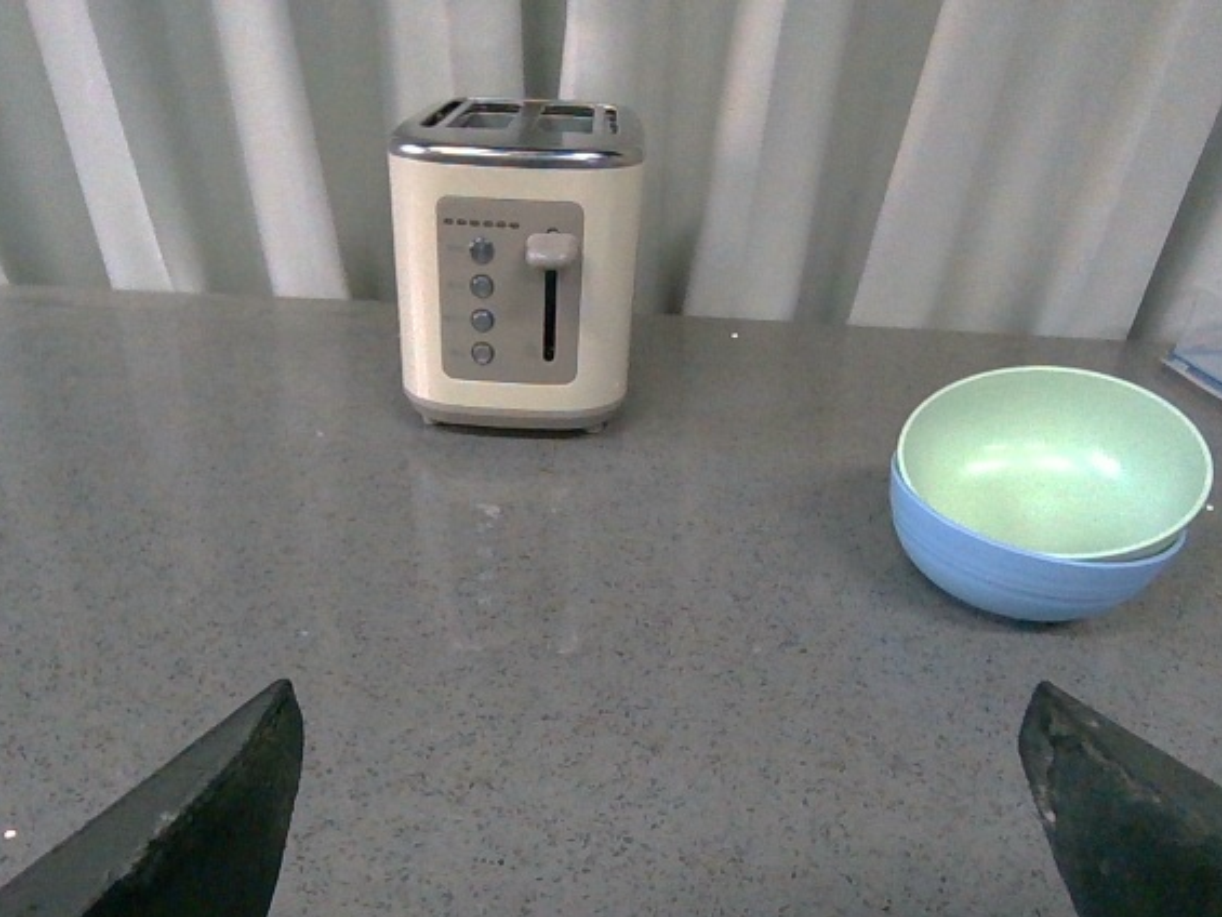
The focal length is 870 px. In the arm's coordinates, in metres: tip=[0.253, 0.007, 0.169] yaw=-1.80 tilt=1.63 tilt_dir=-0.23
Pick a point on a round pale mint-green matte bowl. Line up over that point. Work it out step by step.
Round pale mint-green matte bowl: pixel (1065, 463)
Spot straight below the gripper: below the image
Error right in the image ≈ 0.255 m
Error up in the image ≈ 0.341 m
Image right, in the arm's axes = (cos(yaw), sin(yaw)) = (cos(-1.80), sin(-1.80)) = (-0.227, -0.974)
Image up, in the arm's axes = (-sin(yaw), cos(yaw)) = (0.974, -0.227)
Move = error right × image right + error up × image up = 0.255 × (-0.227, -0.974) + 0.341 × (0.974, -0.227) = (0.274, -0.326) m
Target = tip + move = (0.253, 0.007) + (0.274, -0.326) = (0.527, -0.319) m
Distance to move = √(0.274² + (-0.326)²) = 0.426 m
Lined up already (within 0.02 m)? 0.426 ≥ 0.02, so no
